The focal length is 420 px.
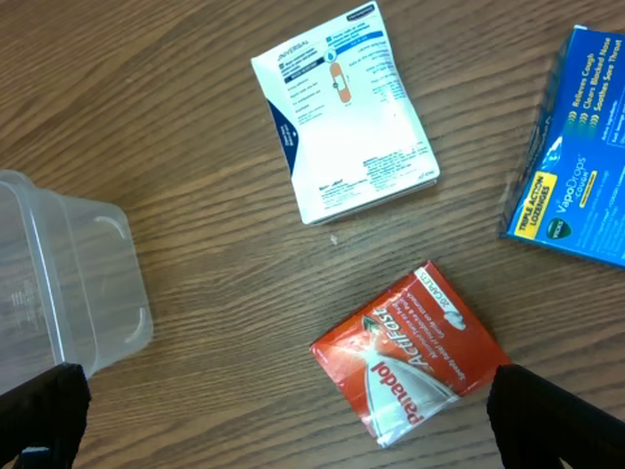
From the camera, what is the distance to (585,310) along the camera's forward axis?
24.8cm

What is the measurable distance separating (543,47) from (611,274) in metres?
0.136

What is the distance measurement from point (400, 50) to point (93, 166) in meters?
0.244

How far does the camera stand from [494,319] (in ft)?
0.848

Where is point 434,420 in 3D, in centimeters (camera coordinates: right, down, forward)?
(7.4, 11.4, 26.5)

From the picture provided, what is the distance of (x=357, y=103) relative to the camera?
0.239 m

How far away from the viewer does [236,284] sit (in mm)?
295

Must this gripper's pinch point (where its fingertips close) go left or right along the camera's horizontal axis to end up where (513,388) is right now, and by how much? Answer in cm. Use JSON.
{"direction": "right", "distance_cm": 4.8}

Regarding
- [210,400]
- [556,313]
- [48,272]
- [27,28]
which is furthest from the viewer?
[27,28]

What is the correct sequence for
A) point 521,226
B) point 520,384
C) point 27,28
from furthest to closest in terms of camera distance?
1. point 27,28
2. point 521,226
3. point 520,384

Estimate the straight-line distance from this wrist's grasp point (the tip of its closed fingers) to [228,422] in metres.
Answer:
0.229

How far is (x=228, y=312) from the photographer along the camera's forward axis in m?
0.296

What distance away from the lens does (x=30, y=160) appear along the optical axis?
0.337 m

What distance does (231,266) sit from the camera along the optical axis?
0.296m

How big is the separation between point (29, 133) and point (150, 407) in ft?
0.809

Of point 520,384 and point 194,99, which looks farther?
point 194,99

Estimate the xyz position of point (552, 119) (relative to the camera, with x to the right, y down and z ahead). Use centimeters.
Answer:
(12.3, -5.9, 22.5)

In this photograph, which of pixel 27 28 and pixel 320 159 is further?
pixel 27 28

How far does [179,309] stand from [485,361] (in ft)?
0.668

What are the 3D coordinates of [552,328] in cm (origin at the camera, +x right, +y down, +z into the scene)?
(13.7, 5.4, 25.2)

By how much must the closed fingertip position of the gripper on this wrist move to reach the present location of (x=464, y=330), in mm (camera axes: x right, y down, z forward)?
(88, 17, 138)

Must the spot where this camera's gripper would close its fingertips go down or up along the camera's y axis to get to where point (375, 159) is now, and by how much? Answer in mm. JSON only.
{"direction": "up", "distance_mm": 76}

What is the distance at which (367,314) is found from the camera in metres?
0.243

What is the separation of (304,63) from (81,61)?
0.665ft

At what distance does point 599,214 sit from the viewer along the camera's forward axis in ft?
0.719

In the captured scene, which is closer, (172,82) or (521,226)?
(521,226)

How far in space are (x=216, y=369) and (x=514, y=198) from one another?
0.727ft
